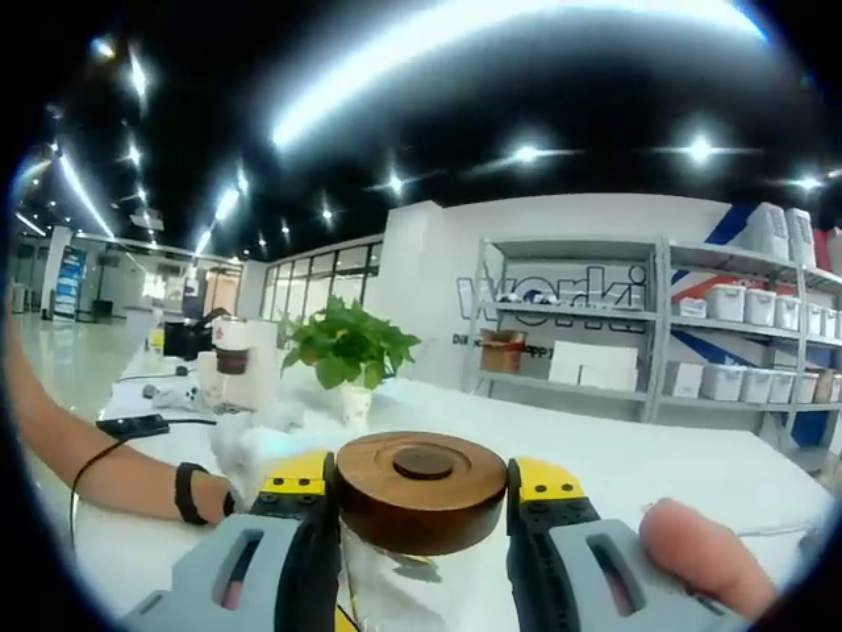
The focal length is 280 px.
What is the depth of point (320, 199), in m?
3.541
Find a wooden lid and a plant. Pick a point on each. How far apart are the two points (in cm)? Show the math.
Wooden lid: at (419, 493), depth ≈ 8.2 cm
Plant: at (351, 348), depth ≈ 67.3 cm
Gap in the image plane ≈ 19.4 cm
Depth gap = 67.3 - 8.2 = 59.1 cm
Straight-line distance = √(gap in the image plane² + depth gap²) = √(19.4² + 59.1²) = 62.2 cm
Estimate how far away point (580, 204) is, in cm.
241.5
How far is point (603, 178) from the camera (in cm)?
224.8
